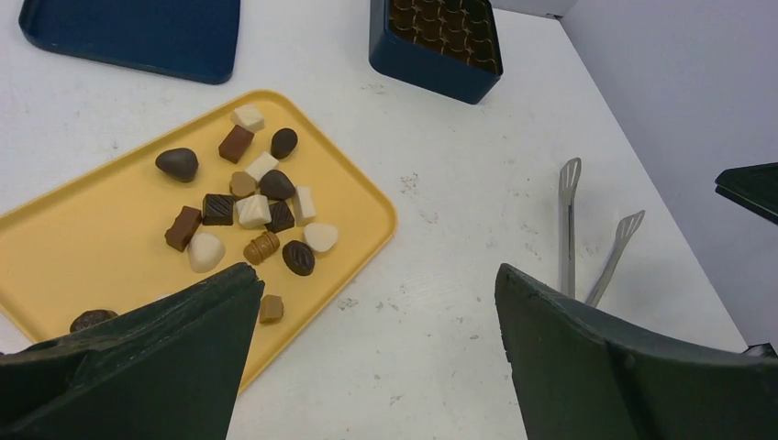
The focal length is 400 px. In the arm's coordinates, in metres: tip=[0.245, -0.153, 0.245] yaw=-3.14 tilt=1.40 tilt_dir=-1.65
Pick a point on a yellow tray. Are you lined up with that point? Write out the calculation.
Yellow tray: at (87, 258)
Where the gripper would land if it went straight down: (268, 361)
Error right in the picture ≈ -0.152 m
Error up in the picture ≈ 0.066 m
Picture right, in the arm's axes = (cos(yaw), sin(yaw)) = (cos(-3.14), sin(-3.14)) = (-1.000, -0.002)
Picture up, in the arm's axes = (-sin(yaw), cos(yaw)) = (0.002, -1.000)
Move = error right × picture right + error up × picture up = -0.152 × (-1.000, -0.002) + 0.066 × (0.002, -1.000) = (0.152, -0.066) m
Goal = tip + move = (0.245, -0.153) + (0.152, -0.066) = (0.397, -0.219) m
Distance to move = √(0.152² + (-0.066)²) = 0.166 m
Lined up (within 0.02 m)? 0.166 ≥ 0.02, so no
